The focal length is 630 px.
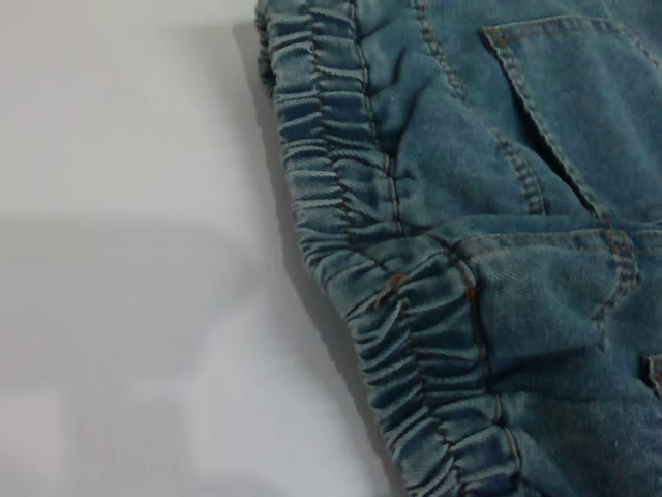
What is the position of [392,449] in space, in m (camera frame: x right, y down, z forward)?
(0.021, 0.063, 0.202)

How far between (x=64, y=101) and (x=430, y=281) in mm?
144

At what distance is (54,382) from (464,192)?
0.162 m

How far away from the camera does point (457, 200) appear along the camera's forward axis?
248mm

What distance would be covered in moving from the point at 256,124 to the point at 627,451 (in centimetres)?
17.7

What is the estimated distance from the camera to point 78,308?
19.6 centimetres

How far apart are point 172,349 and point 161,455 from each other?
32mm

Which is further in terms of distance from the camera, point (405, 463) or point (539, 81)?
point (539, 81)

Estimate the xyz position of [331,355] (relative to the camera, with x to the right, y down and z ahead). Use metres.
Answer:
(0.002, 0.036, 0.220)

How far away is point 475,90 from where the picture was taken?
28.5 cm

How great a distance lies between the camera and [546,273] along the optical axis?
0.243 m

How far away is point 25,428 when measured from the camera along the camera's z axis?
0.178 m

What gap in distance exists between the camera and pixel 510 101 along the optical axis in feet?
0.954

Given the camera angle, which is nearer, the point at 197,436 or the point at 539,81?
the point at 197,436

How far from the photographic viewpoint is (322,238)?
220mm

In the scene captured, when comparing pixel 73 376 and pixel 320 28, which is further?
pixel 320 28

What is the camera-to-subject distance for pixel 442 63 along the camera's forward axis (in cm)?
28.5

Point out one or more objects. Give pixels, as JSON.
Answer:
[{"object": "band", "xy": [352, 238]}]
